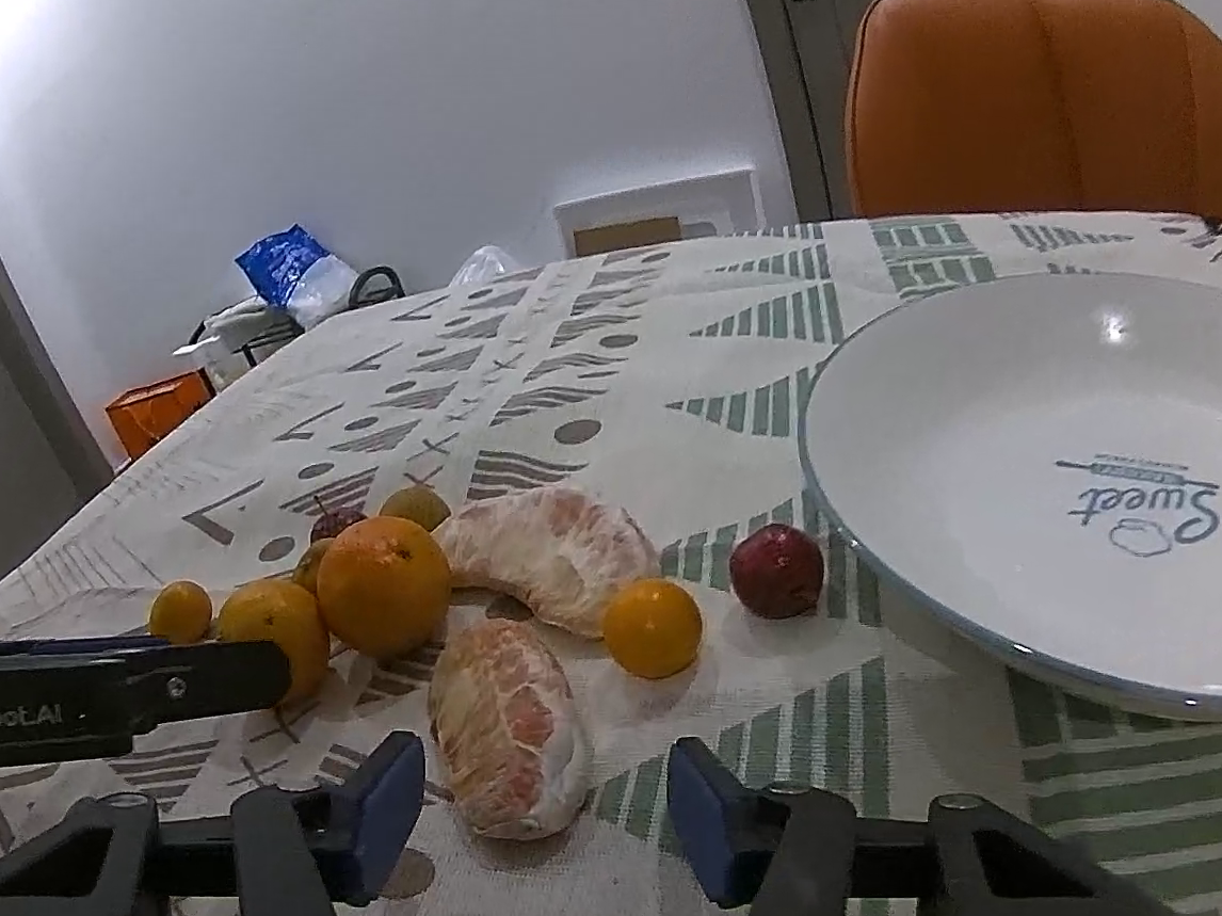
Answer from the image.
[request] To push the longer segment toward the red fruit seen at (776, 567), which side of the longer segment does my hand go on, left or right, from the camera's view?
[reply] left
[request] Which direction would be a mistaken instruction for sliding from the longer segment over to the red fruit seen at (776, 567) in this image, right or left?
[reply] left
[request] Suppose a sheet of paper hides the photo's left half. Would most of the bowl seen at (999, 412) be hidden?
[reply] no
